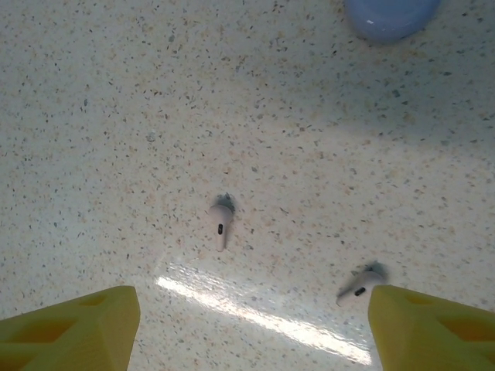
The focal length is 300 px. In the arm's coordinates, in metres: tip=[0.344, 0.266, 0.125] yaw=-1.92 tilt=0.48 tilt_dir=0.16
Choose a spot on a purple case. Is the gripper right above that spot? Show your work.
Purple case: pixel (390, 15)
Spot straight below the gripper: (293, 233)
Error right in the picture ≈ 0.054 m
Error up in the picture ≈ 0.123 m
Picture right, in the arm's axes = (cos(yaw), sin(yaw)) = (cos(-1.92), sin(-1.92)) = (-0.342, -0.940)
Picture up, in the arm's axes = (-sin(yaw), cos(yaw)) = (0.940, -0.342)
Move = error right * picture right + error up * picture up = 0.054 * (-0.342, -0.940) + 0.123 * (0.940, -0.342) = (0.097, -0.093) m
Goal = tip + move = (0.344, 0.266) + (0.097, -0.093) = (0.441, 0.173) m
Distance to move = sqrt(0.097^2 + (-0.093)^2) = 0.134 m
Lined up (within 0.02 m)? 0.134 >= 0.02, so no
